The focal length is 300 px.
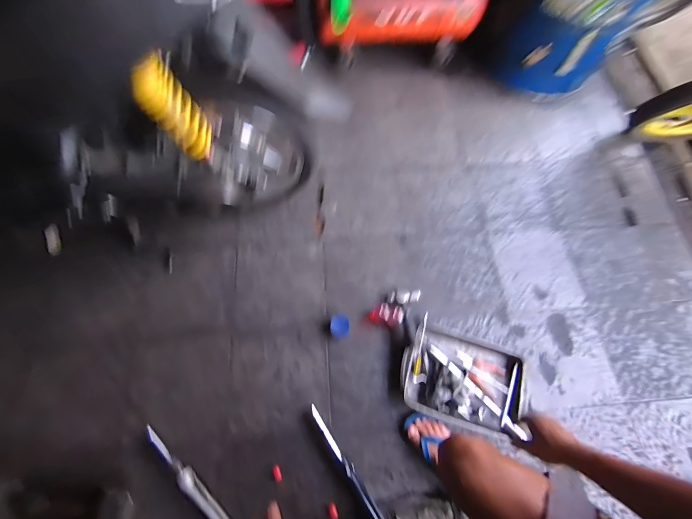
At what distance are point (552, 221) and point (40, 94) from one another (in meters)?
1.464

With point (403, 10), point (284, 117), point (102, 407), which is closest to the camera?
point (284, 117)

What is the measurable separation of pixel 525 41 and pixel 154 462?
192.6cm

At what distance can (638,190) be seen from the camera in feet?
3.644

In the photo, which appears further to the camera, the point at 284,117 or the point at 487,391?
the point at 487,391

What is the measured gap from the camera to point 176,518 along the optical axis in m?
0.815

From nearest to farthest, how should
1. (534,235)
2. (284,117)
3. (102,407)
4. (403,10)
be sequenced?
(284,117) < (102,407) < (534,235) < (403,10)

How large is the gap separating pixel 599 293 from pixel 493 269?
0.362m

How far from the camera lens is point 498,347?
0.904 metres

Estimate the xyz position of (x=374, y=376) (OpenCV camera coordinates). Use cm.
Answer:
(8.7, 35.5, 89.5)

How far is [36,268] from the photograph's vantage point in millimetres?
803

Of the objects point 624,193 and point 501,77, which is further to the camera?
point 501,77

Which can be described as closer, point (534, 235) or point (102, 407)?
point (102, 407)

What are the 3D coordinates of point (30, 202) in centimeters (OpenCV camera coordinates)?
(-69.4, -12.6, 64.9)

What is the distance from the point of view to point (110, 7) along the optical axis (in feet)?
2.098

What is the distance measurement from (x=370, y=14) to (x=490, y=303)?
118.1 centimetres

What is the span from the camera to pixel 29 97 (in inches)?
22.55

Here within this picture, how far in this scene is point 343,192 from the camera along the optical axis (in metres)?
1.093

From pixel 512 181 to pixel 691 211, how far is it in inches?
26.86

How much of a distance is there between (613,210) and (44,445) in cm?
191.7

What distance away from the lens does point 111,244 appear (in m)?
0.943

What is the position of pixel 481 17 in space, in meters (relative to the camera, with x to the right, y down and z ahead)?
(0.552, -0.985, 1.206)

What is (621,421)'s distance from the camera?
34.30 inches
